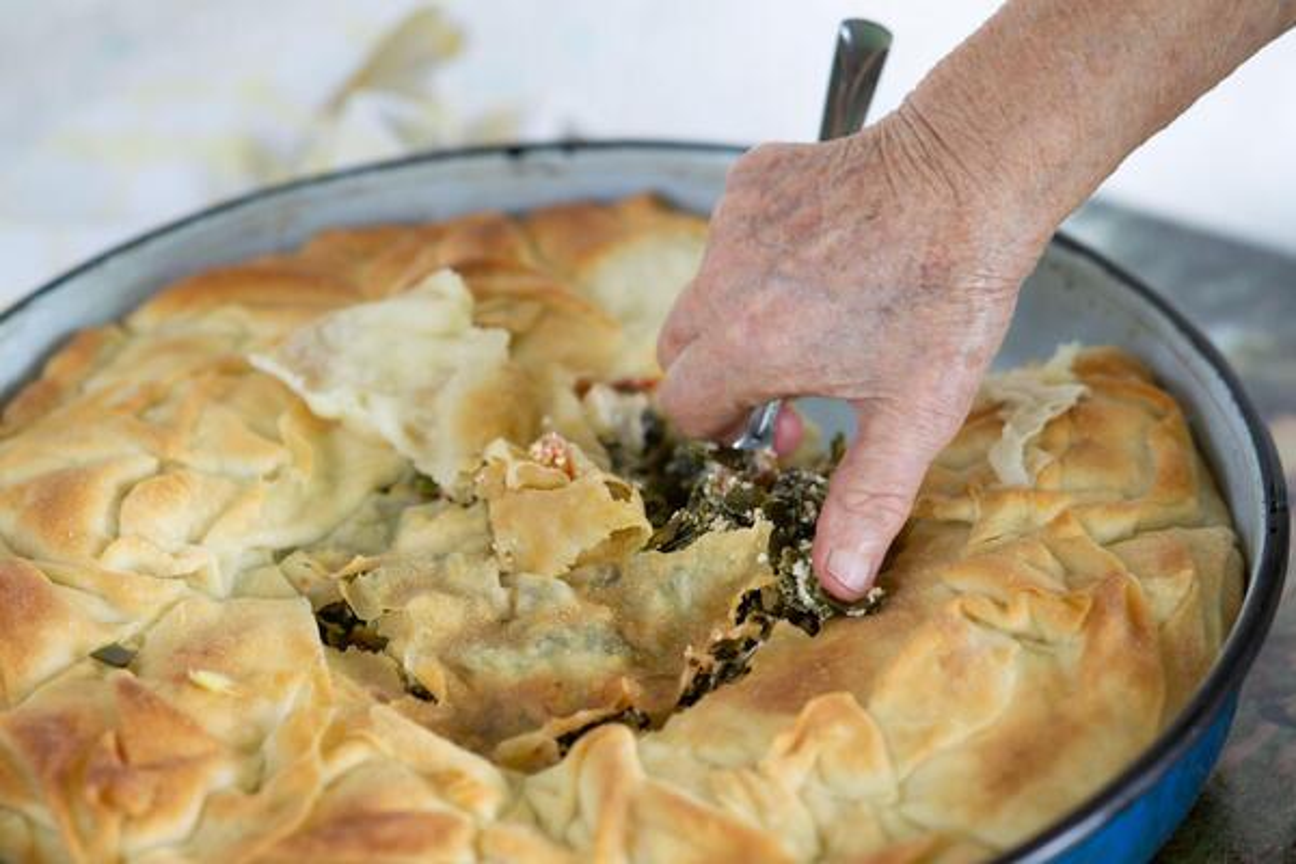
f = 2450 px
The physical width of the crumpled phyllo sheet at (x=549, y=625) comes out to 0.122 m.
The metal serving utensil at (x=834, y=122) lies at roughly 0.826 m from the camera.
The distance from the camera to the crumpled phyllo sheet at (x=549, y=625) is 0.744 m.
